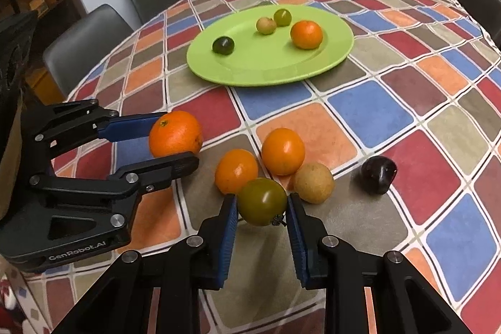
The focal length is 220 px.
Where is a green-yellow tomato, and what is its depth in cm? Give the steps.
Location: (261, 205)
Endpoints: (260, 177), (264, 226)
Apparent size = √((264 - 260)² + (226 - 177)²) = 49 px
Physical size ≈ 2.7 cm
Depth = focal length × physical size / apparent size = 220 × 2.7 / 49 = 12.1 cm
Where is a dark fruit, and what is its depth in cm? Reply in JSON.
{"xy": [222, 46], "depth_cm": 26.3}
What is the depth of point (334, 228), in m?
0.137
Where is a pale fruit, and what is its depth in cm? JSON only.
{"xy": [266, 25], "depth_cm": 27.9}
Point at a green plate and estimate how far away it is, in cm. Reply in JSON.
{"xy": [258, 65], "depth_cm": 25.1}
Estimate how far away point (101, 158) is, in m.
0.213
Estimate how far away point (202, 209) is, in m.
0.161
